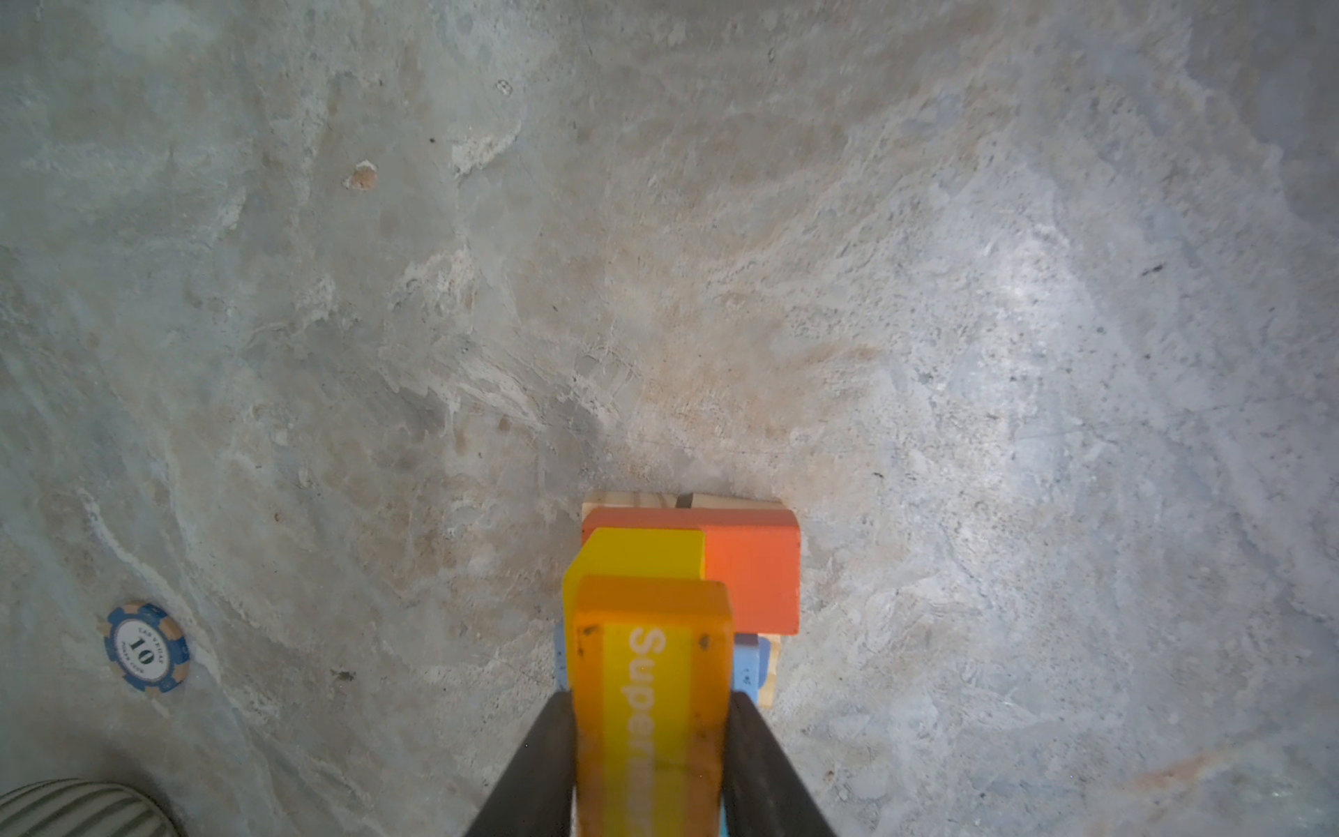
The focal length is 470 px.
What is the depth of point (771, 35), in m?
0.129
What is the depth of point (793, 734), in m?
0.167
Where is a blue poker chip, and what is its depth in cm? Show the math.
Position in the image: (141, 635)
Edge pixels: (129, 603), (164, 692)
Span in pixels = sqrt((164 - 129)**2 + (692 - 603)**2) = 96 px
True span ~ 4.0 cm
Distance from the camera = focal length * true span / span in pixels = 470 * 4.0 / 96 = 19.6 cm
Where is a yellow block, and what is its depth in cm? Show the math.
Position in the image: (653, 652)
Edge pixels: (575, 705), (727, 709)
Span in pixels = sqrt((727 - 575)**2 + (709 - 705)**2) = 152 px
True span ~ 2.7 cm
Distance from the camera = focal length * true span / span in pixels = 470 * 2.7 / 152 = 8.3 cm
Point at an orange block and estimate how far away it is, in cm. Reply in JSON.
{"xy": [750, 536], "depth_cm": 12.6}
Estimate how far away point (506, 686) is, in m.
0.181
